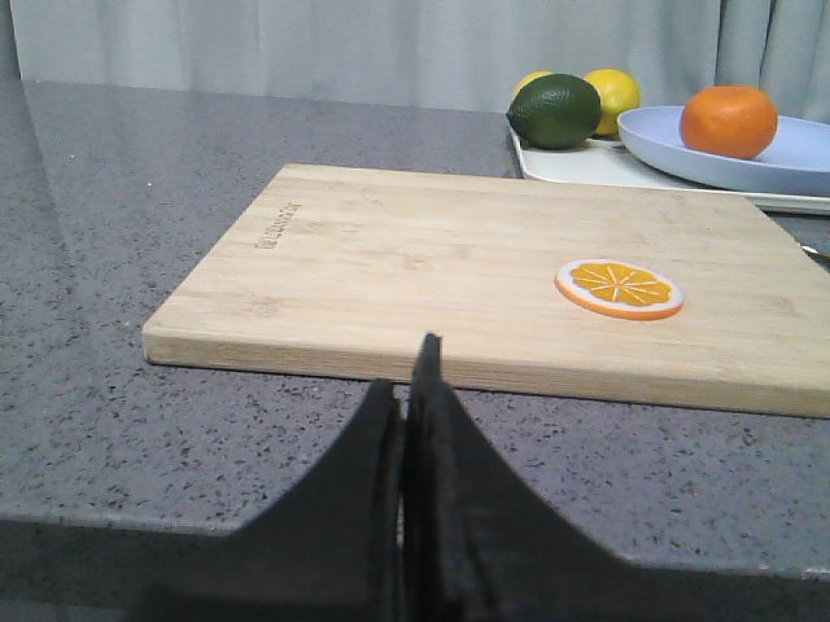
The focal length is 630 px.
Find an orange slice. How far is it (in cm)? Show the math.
Pixel: (612, 288)
Edge pixels: (557, 275), (682, 303)
Span in the image = √((682 - 557)² + (303 - 275)²) = 128 px
Physical span ≈ 5.7 cm
Distance = focal length × physical span / span in the image = 630 × 5.7 / 128 = 28.1 cm
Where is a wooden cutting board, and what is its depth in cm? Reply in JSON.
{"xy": [330, 279], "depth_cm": 30.3}
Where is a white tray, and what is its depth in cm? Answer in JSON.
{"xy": [603, 162], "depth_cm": 57.2}
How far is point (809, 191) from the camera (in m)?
0.467
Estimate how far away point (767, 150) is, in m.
0.612
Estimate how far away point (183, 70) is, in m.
0.757
